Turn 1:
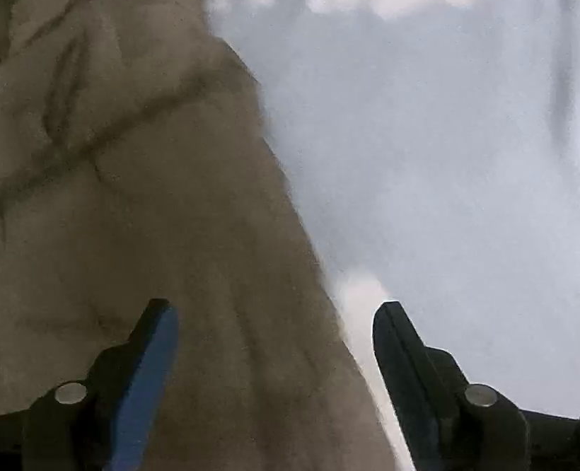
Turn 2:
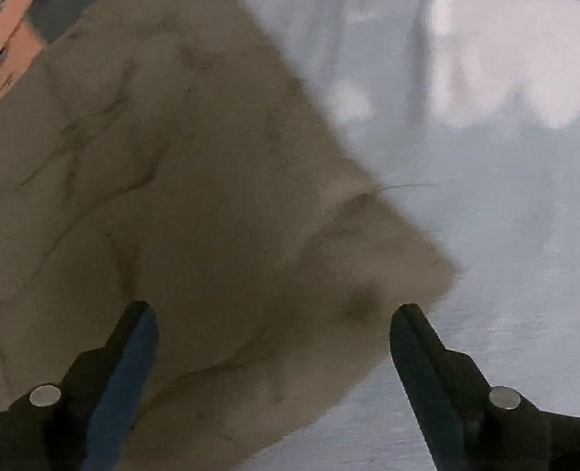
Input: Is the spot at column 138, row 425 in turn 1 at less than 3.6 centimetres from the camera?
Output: Nope.
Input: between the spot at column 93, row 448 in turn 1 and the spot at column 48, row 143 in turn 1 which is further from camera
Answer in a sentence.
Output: When the spot at column 93, row 448 in turn 1 and the spot at column 48, row 143 in turn 1 are compared by camera distance, the farther is the spot at column 48, row 143 in turn 1.
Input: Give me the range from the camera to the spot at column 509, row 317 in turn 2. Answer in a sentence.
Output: The camera's distance to the spot at column 509, row 317 in turn 2 comes out to 16.6 centimetres.
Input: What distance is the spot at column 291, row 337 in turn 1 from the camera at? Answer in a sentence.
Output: The estimated depth of the spot at column 291, row 337 in turn 1 from the camera is 16.7 centimetres.
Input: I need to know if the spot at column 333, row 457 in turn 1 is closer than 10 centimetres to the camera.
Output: Nope.
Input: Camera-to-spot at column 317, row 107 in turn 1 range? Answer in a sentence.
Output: The spot at column 317, row 107 in turn 1 is at a depth of 25.0 centimetres.
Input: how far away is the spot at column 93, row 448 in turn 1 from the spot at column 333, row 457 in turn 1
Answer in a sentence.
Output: The real-world distance between the spot at column 333, row 457 in turn 1 and the spot at column 93, row 448 in turn 1 is approximately 10.4 centimetres.
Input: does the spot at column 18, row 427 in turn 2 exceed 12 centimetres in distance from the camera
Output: Nope.
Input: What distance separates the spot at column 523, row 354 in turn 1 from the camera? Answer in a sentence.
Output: From where the picture was taken, the spot at column 523, row 354 in turn 1 is about 16.3 centimetres away.
